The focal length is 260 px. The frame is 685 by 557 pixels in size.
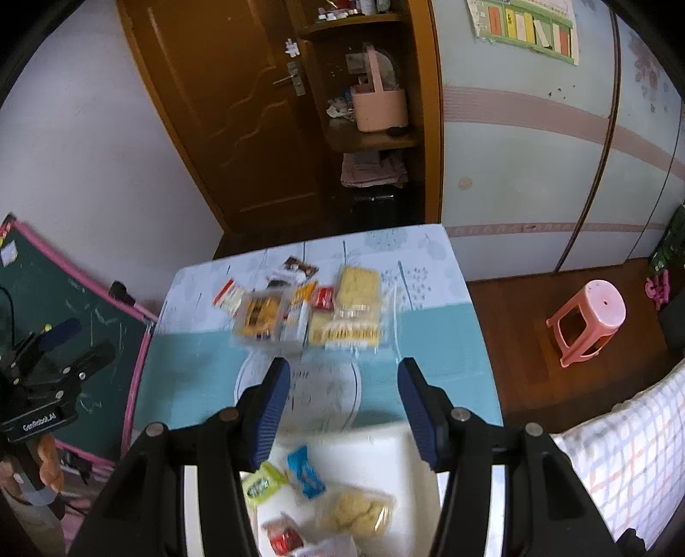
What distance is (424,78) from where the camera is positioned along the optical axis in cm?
47.2

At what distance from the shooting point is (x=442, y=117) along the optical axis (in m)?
0.57

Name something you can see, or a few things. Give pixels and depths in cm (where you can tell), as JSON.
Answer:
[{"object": "blue packet", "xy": [305, 471], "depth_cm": 27.1}, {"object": "yellow cake pack", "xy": [347, 328], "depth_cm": 37.7}, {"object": "green packet", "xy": [261, 484], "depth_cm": 27.1}, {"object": "white tray", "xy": [385, 446], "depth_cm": 29.5}, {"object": "orange cracker pack", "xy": [259, 315], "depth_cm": 40.7}, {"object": "red packet", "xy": [283, 538]}]

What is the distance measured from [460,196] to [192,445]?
94.7cm

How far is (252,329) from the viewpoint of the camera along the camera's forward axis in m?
0.40

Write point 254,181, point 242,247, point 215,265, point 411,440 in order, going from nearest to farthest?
point 411,440 → point 215,265 → point 254,181 → point 242,247

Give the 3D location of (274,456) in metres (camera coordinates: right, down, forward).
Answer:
(-0.097, 0.229, 0.311)

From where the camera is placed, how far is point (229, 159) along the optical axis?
4.197ft

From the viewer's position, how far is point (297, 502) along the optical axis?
0.27 m

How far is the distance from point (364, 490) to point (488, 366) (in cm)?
24.3

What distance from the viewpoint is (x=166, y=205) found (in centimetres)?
113.7

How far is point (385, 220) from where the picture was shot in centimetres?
116.3

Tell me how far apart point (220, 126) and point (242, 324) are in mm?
1293

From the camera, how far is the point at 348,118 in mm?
922

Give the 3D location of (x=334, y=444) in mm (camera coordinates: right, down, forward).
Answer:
(-11, 197, 305)

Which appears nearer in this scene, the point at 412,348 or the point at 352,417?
the point at 352,417

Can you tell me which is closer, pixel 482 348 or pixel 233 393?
pixel 482 348

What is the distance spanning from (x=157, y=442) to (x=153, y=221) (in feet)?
4.64
